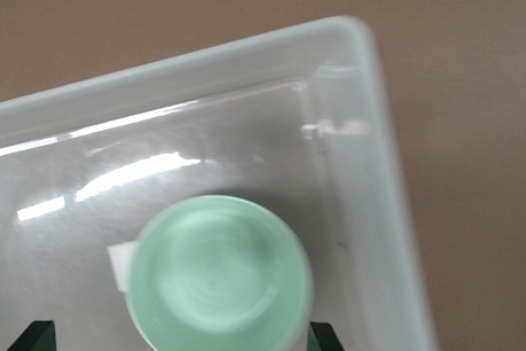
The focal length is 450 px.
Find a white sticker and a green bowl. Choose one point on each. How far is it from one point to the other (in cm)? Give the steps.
White sticker: pixel (118, 265), depth ≈ 34.3 cm
Green bowl: pixel (219, 285), depth ≈ 34.2 cm
Gap in the image plane ≈ 7.9 cm
Depth gap = 34.3 - 34.2 = 0.1 cm
Straight-line distance = √(gap in the image plane² + depth gap²) = √(7.9² + 0.1²) = 7.9 cm
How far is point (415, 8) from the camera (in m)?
0.322
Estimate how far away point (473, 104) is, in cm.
32.4
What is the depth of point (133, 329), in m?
0.347
